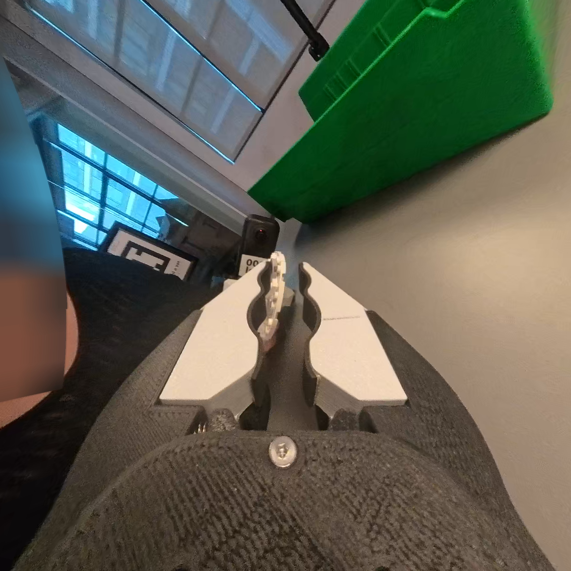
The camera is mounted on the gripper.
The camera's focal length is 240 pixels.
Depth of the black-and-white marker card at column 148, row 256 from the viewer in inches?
About 34.8 inches
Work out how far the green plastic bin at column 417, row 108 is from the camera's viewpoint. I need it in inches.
About 6.7 inches
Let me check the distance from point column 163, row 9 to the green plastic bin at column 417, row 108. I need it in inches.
About 119.4 inches
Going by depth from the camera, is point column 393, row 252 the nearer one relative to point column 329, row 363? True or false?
False
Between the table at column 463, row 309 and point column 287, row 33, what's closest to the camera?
The table at column 463, row 309
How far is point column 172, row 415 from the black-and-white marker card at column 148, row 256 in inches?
About 37.9 inches
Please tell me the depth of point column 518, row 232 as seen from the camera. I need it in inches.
About 5.4 inches
